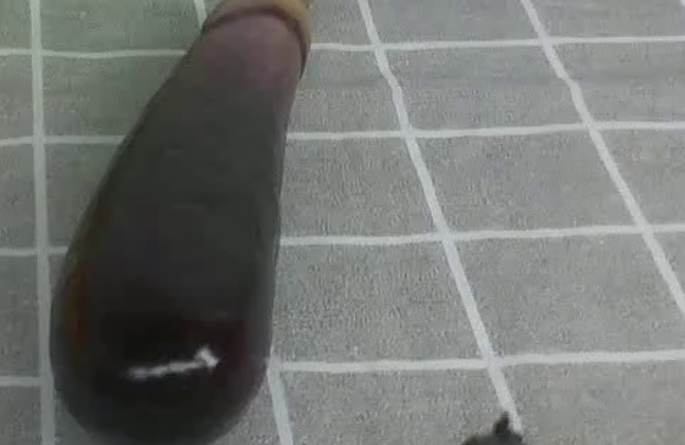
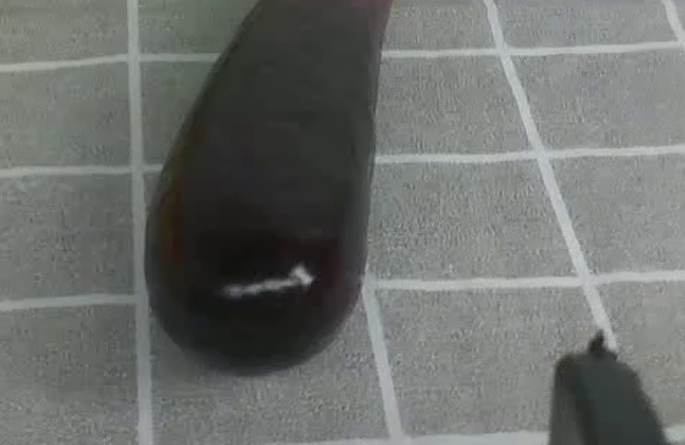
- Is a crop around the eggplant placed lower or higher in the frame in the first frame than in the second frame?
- Lower
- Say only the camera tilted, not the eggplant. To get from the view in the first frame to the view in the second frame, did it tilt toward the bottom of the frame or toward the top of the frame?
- Toward the bottom of the frame
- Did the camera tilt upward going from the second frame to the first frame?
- Yes
